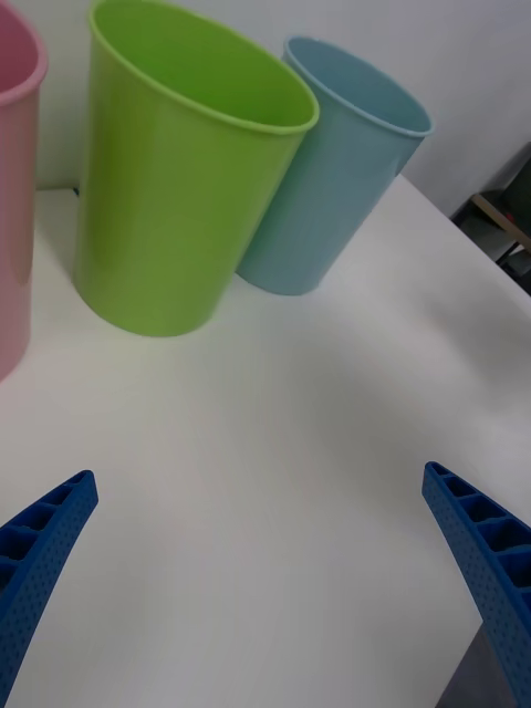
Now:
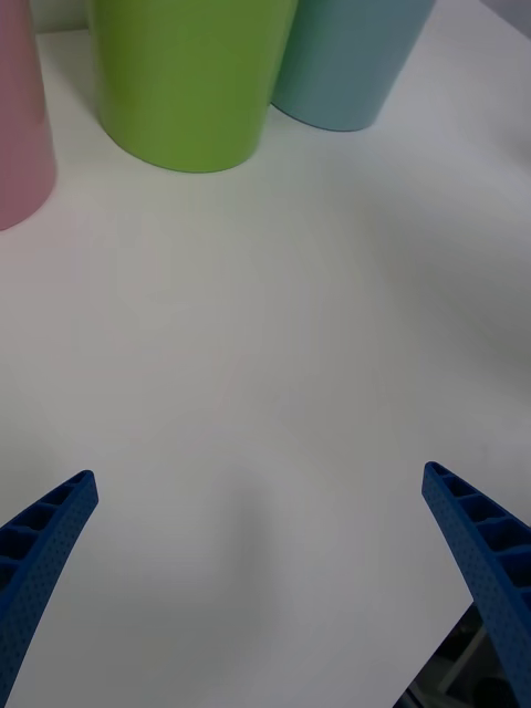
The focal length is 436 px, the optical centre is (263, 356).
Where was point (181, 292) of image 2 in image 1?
[141, 465]
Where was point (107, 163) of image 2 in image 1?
[80, 324]
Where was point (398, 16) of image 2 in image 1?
[342, 224]
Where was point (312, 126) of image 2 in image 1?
[266, 289]
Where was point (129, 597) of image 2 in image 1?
out of view
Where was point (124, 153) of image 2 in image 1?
[96, 314]
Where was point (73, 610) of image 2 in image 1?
out of view
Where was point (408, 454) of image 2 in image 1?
[340, 631]
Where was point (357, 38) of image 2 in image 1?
[309, 235]
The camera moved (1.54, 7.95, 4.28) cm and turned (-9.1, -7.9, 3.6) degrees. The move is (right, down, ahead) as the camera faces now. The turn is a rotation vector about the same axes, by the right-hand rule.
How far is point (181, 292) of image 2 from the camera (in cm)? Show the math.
In image 1: (141, 465)
Lens distortion: small
Without the rotation = (141, 465) rotated by (9.1, 7.9, -3.6) degrees = (211, 397)
Disparity in y = 397 - 292 = 105 px
Pixels from centre = 397 - 356 = 41 px
Depth = (focal length × move down - pixels from centre × move ahead) / disparity = (436 × 7.95 - 41 × 4.28) / 105 = (3466.2 - 175.48) / 105 = 3290.72 / 105 = 31.3 cm
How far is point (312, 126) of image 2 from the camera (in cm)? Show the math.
In image 1: (266, 289)
Lens distortion: small
Without the rotation = (266, 289) rotated by (9.1, 7.9, -3.6) degrees = (321, 213)
Disparity in y = 213 - 126 = 87 px
Pixels from centre = 213 - 356 = -143 px
Depth = (focal length × move down - pixels from centre × move ahead) / disparity = (436 × 7.95 - (-143) × 4.28) / 87 = (3466.2 - (-612.04)) / 87 = 4078.24 / 87 = 46.9 cm
